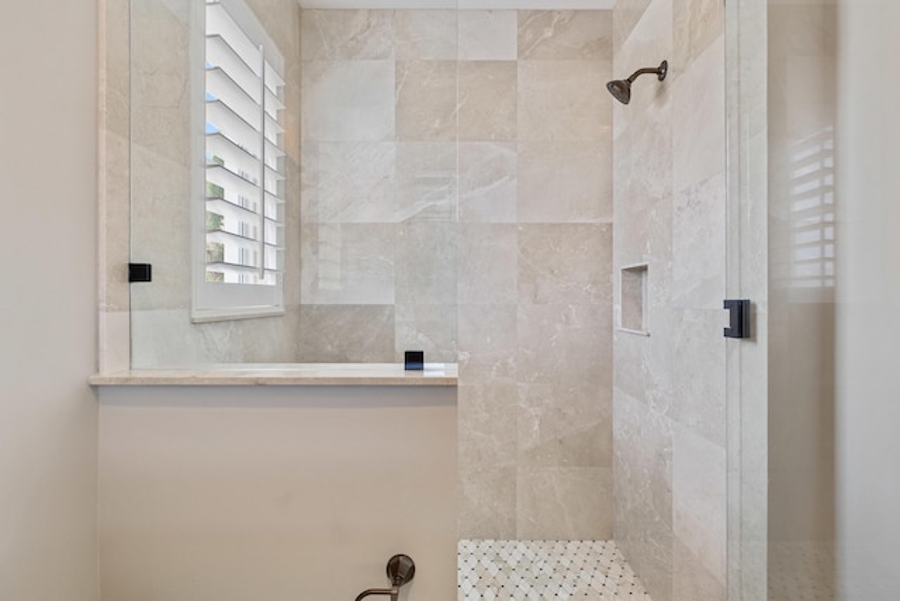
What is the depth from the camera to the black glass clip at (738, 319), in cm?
111.3
